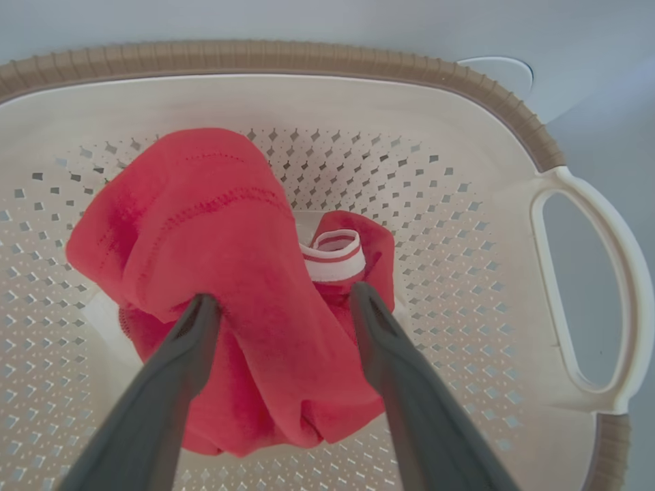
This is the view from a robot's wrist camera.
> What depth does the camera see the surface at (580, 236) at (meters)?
0.439 meters
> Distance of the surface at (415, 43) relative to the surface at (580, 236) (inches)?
14.6 inches
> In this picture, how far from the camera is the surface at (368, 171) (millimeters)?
210 millimeters
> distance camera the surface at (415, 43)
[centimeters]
19.4 centimeters
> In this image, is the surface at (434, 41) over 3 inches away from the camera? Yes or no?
Yes
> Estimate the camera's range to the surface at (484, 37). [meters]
0.201 meters
